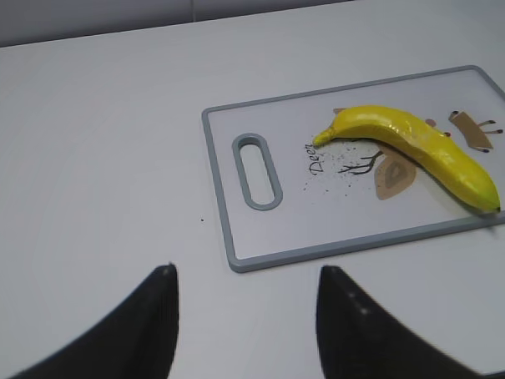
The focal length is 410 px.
The grey-rimmed board at (330, 212) - right of the hand or not? Return JSON.
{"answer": true}

from the fingertips, is the banana at (394, 127) under 50 centimeters away
Return JSON.
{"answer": true}

